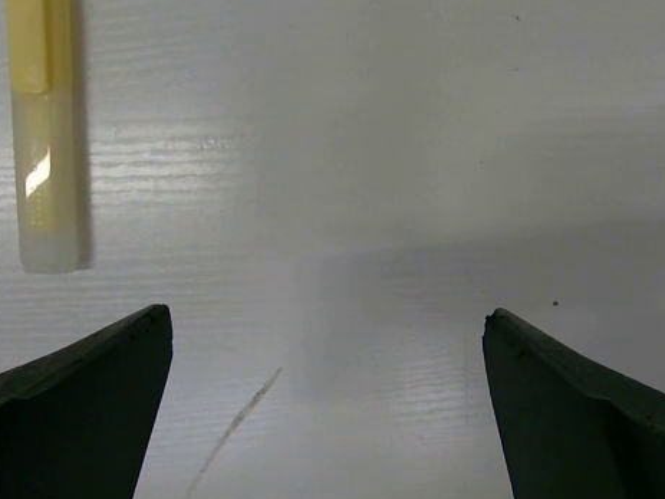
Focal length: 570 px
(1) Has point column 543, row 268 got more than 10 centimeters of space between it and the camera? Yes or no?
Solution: Yes
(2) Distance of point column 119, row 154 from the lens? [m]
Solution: The depth is 0.243 meters.
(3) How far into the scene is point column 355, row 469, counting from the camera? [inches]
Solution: It's roughly 10.2 inches from the lens.
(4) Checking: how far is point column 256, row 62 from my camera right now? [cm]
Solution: Looks like 23.6 centimeters.
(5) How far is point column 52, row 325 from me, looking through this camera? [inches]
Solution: I'd estimate 10.0 inches.
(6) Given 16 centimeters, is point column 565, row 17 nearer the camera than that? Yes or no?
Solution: No
